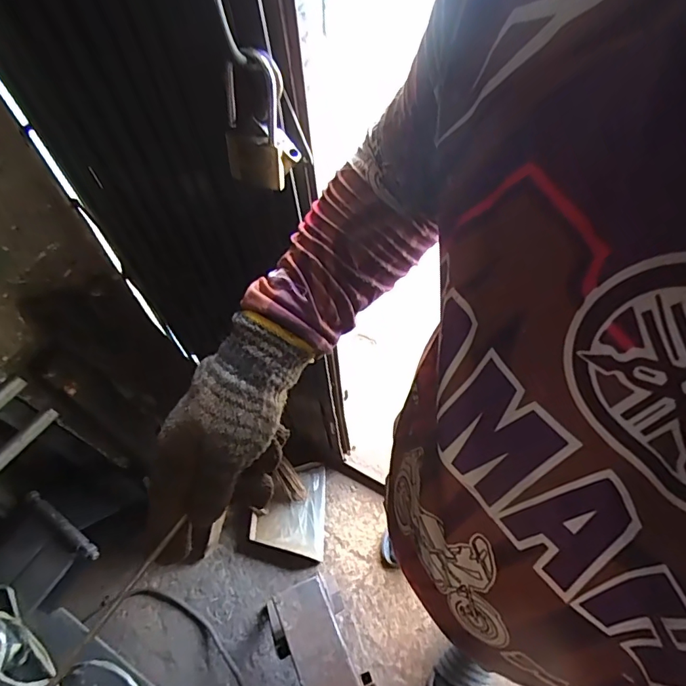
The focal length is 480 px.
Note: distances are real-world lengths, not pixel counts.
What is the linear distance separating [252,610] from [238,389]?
1.033 metres

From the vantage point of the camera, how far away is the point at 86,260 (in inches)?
35.93

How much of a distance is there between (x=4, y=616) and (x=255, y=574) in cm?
52.6

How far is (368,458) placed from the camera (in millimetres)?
1311

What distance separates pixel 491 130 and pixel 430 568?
0.262m

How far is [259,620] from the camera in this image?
1.145 metres

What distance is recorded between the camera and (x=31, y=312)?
2.816ft

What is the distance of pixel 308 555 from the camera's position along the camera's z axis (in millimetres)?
1191

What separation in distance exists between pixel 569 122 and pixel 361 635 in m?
1.215

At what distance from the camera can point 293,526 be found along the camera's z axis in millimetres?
1232

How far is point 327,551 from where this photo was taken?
3.960ft

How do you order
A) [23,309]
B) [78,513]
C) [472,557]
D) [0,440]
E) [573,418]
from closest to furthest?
[573,418] < [472,557] < [23,309] < [0,440] < [78,513]

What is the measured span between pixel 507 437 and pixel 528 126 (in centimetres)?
14.8

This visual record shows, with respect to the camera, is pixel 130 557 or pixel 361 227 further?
pixel 130 557

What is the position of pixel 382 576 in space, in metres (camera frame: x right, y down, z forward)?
(0.098, 0.580, 1.179)

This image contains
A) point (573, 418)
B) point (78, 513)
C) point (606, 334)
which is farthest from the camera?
point (78, 513)

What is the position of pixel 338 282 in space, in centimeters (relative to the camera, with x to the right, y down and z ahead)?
(-0.4, -4.7, 36.7)

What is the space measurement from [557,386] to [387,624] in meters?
1.124

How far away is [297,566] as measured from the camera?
1173 mm

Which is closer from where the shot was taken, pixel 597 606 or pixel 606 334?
pixel 606 334

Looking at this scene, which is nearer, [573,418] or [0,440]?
[573,418]

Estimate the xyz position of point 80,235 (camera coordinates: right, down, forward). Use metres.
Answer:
(-0.496, -0.204, 0.899)

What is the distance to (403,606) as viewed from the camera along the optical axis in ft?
3.755
